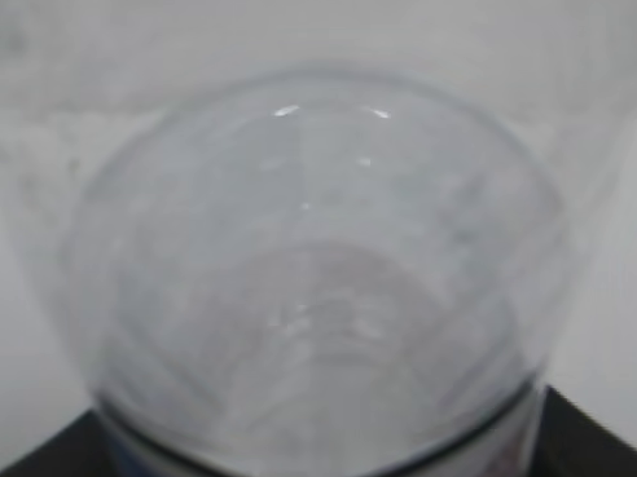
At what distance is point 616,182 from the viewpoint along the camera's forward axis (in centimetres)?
34.9

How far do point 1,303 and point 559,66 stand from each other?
0.337 m

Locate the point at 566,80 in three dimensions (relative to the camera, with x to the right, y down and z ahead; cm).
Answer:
(15.4, -9.8, 39.0)

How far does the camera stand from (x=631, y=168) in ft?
1.178

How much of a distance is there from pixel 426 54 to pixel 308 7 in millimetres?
77

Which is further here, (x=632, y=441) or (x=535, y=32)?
(x=535, y=32)

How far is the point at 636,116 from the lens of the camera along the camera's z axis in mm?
402

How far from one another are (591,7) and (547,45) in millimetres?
31

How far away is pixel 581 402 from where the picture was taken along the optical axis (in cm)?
24.9

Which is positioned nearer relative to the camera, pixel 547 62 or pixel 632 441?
pixel 632 441

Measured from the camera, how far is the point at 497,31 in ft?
1.223

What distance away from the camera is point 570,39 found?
37.4cm

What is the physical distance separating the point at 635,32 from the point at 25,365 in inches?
14.55

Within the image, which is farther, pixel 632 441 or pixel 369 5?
pixel 369 5

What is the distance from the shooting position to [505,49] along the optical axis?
1.245 feet

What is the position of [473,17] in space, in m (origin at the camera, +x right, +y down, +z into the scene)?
(0.091, -0.130, 0.368)

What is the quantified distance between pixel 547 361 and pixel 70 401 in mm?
195

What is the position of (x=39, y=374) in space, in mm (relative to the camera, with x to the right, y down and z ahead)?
(-119, 58, 277)

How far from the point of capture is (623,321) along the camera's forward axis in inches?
10.92

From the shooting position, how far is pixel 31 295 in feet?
1.026

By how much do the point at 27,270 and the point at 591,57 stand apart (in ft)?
1.112
